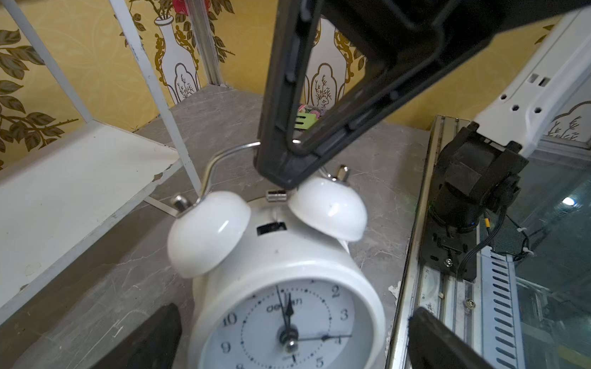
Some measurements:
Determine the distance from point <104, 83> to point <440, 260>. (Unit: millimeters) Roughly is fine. 797
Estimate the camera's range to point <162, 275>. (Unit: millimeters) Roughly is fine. 349
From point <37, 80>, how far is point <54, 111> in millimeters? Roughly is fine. 62
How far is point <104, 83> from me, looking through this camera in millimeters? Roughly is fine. 579
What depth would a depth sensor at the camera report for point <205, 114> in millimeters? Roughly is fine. 675
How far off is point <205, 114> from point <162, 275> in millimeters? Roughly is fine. 458
